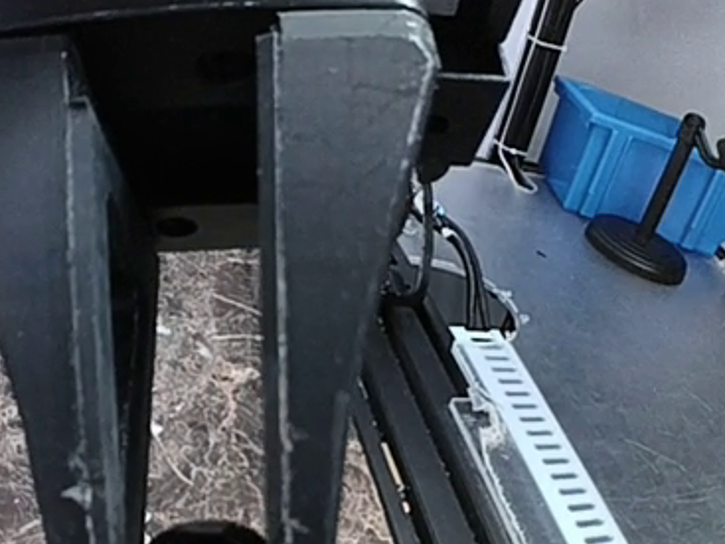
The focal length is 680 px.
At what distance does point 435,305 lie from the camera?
463 mm

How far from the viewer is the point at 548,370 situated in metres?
0.429

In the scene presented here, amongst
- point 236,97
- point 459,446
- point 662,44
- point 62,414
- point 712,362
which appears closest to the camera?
point 62,414

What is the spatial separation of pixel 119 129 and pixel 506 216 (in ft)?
1.878

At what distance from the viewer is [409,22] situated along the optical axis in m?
0.079

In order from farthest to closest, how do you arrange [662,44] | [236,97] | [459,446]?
1. [662,44]
2. [459,446]
3. [236,97]

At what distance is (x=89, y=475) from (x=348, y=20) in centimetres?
6.1

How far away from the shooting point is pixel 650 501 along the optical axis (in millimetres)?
344

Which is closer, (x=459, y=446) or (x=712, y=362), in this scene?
(x=459, y=446)

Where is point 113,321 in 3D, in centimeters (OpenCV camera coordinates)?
(-3.2, 0.6, 8.4)

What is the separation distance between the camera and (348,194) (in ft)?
0.250

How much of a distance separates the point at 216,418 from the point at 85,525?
255 mm

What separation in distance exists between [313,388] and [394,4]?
4.8 centimetres

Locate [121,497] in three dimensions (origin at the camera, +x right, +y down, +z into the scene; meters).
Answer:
(-0.029, 0.028, 0.076)

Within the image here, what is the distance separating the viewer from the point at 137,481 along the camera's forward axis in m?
0.086

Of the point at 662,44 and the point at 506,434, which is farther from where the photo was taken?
the point at 662,44

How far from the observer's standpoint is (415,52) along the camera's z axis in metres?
0.078

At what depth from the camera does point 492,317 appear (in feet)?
1.536

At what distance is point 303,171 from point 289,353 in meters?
0.020

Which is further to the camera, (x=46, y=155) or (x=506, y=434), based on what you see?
(x=506, y=434)

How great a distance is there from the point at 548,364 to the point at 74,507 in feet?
1.312

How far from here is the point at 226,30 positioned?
8.0 centimetres

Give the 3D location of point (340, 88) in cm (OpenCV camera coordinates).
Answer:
(-0.2, -2.1, 7.7)
